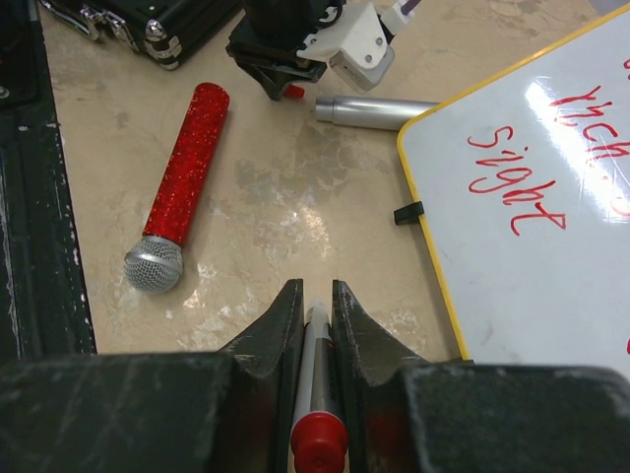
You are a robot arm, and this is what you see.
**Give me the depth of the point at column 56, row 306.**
36.5 cm

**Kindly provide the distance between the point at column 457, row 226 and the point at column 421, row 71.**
22.7 cm

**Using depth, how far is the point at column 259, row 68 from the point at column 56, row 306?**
30.1 cm

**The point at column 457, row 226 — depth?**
35.8 cm

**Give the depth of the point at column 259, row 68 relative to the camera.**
37.8 cm

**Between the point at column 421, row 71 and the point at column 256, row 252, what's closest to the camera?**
the point at column 256, row 252

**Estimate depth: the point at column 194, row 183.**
38.3 cm

